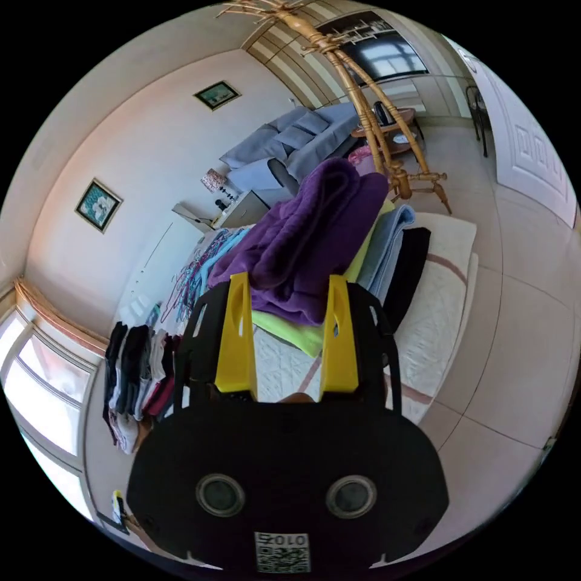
Question: What depth does the camera see the spot at <158, 236> at?
Answer: The camera is 1.48 m from the spot at <158, 236>.

Question: Measure how far the spot at <357, 420> and the spot at <182, 181> are from each other.
Answer: They're about 2.28 m apart.

Question: is the spot at <357, 420> more distant from the lens than the spot at <303, 151>
Answer: No

Question: How far back from the lens is the spot at <210, 180>?
Answer: It's about 1.45 m away.

Question: How far is the spot at <302, 161> from where the picture was taken?
Answer: Around 1.24 m.

Question: Let me check the distance from the spot at <374, 436> to the spot at <158, 236>.
Answer: Best guess: 2.20 m.

